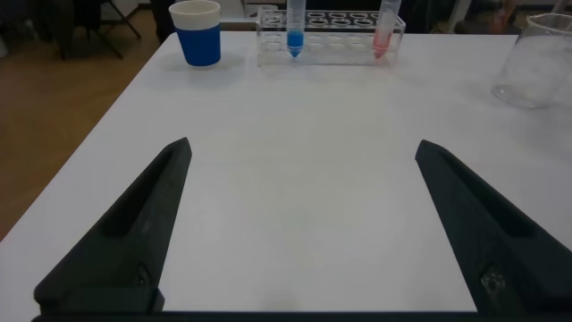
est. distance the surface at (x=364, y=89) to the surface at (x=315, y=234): 27.3 centimetres
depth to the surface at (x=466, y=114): 39.7 centimetres
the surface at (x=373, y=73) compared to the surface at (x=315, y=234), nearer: the surface at (x=315, y=234)
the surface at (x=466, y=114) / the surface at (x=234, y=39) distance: 43.3 centimetres
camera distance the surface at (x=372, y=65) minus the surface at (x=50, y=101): -122.0 centimetres
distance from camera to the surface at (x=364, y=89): 44.2 centimetres
